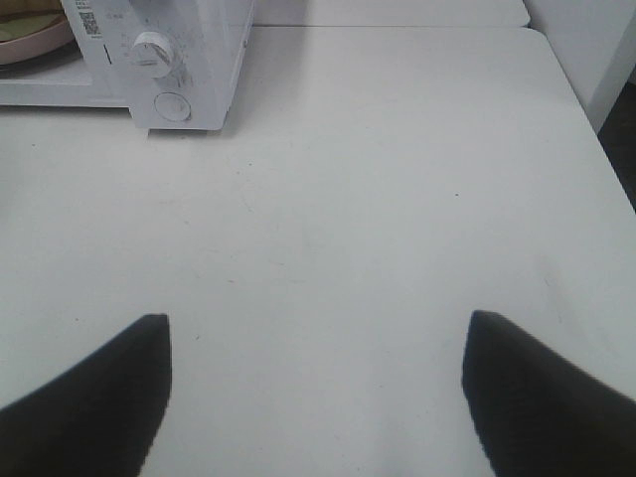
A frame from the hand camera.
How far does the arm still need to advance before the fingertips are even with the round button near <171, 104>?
40.9 cm or so.
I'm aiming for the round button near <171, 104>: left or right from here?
Left, judging by the image.
